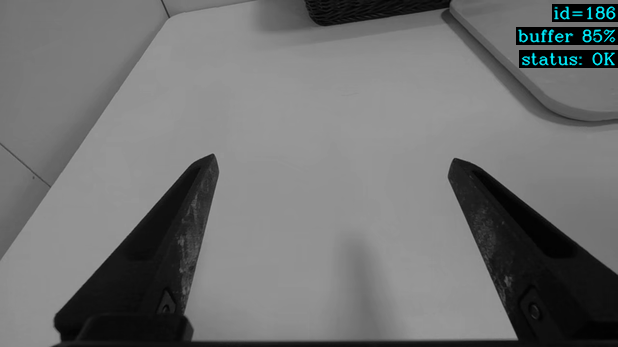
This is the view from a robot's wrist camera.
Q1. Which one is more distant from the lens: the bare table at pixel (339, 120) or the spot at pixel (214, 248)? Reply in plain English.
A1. The bare table at pixel (339, 120) is further.

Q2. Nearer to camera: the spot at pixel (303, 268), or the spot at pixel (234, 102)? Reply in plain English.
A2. Closer: the spot at pixel (303, 268)

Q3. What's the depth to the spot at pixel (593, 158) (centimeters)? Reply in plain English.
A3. The depth is 21.4 centimetres.

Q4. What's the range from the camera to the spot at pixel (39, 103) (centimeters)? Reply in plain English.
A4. 28.2 centimetres, roughly.

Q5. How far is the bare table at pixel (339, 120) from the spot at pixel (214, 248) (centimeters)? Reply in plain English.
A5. That's roughly 15.1 centimetres.

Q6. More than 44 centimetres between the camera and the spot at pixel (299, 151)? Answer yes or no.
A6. no

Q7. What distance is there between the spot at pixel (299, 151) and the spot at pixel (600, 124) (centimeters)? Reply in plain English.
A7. About 23.2 centimetres apart.

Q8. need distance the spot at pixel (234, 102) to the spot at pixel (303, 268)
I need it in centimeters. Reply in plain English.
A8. Roughly 20.5 centimetres.

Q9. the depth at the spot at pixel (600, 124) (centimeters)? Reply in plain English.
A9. I'd say 23.5 centimetres.

